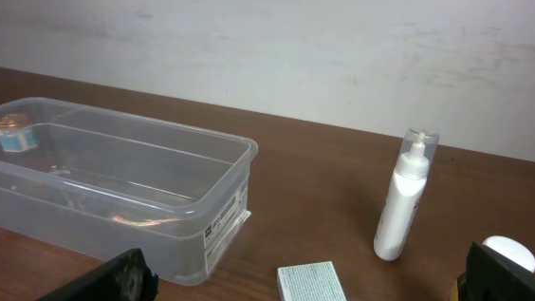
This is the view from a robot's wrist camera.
To grasp the white cap at pixel (x=509, y=248), the jaws have to slide right.
Measured along the approach axis, the fingertips are short of the white cap at pixel (x=509, y=248) by 8.2 centimeters.
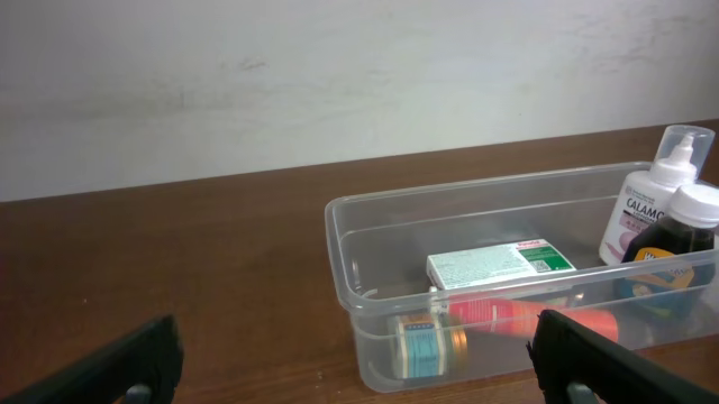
To grasp the white cap at pixel (x=694, y=198), the jaws have to slide right.
Measured along the approach axis, the fingertips are short of the white cap at pixel (x=694, y=198) by 16.0 centimeters.
